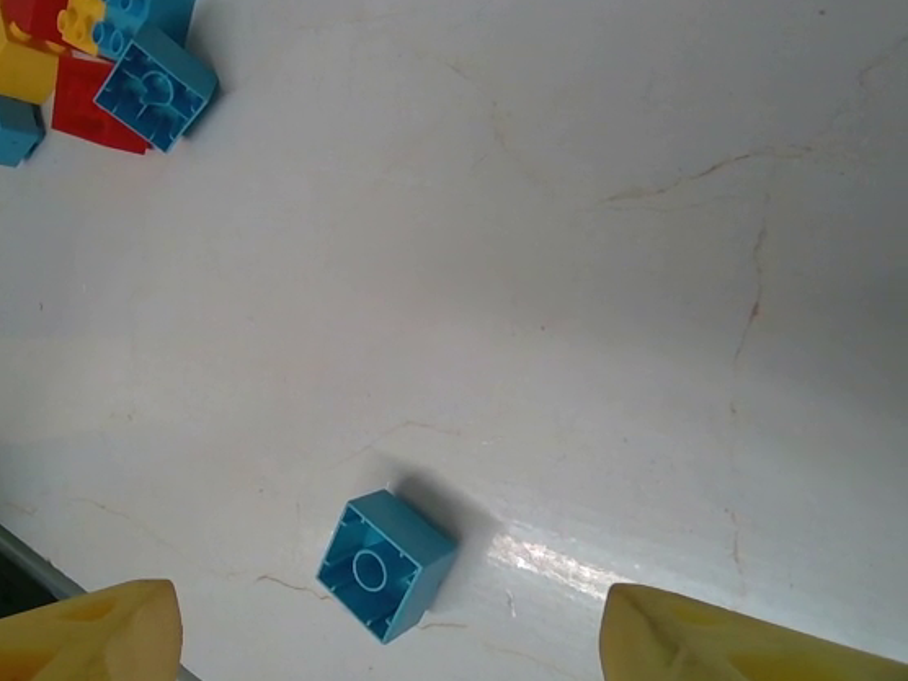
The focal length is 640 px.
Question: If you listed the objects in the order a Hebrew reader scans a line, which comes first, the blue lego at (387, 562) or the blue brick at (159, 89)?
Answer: the blue lego

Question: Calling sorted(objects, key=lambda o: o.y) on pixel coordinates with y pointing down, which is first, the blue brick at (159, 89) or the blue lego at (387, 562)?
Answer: the blue brick

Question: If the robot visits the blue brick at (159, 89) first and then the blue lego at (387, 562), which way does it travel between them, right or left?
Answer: right

